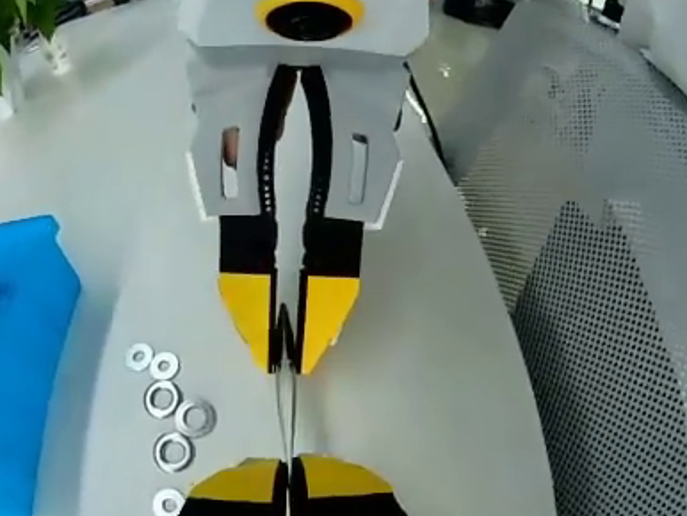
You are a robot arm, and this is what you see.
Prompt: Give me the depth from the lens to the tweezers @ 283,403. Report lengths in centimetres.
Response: The depth is 16.1 cm.

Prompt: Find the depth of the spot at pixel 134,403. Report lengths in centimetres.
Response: Roughly 15.1 cm from the viewpoint.

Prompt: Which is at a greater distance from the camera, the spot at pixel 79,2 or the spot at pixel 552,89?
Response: The spot at pixel 79,2 is more distant.

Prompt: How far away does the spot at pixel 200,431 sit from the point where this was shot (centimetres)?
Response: I'd say 14.7 cm.

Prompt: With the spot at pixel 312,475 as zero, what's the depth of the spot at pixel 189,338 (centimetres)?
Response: The spot at pixel 189,338 is 8.8 cm farther back.

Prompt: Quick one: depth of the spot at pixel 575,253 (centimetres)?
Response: 20.1 cm, roughly.

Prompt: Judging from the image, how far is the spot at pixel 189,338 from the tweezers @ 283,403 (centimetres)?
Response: I'd say 6.0 cm.

